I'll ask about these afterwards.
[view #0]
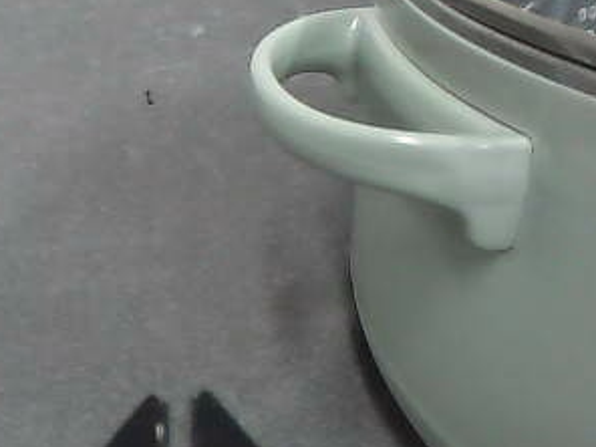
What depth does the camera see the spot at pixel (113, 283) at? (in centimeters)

around 34.8cm

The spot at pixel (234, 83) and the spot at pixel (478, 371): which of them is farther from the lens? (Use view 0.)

the spot at pixel (234, 83)

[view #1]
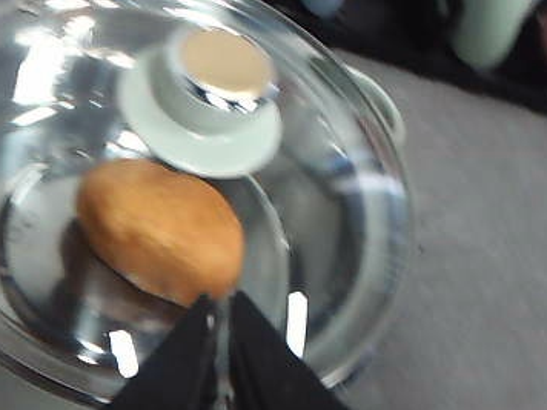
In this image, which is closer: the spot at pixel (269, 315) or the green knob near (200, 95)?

the green knob near (200, 95)

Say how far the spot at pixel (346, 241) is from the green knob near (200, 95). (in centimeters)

around 14.0cm

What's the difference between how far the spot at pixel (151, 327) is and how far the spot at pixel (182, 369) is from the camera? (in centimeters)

around 28.1cm

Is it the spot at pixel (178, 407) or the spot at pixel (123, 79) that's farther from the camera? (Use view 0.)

the spot at pixel (123, 79)

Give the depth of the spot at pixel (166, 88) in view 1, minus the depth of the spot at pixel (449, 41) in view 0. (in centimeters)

7.8cm

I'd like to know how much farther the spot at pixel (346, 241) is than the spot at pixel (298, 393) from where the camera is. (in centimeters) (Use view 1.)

around 27.5cm

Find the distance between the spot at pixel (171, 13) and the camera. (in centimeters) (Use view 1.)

around 38.1cm

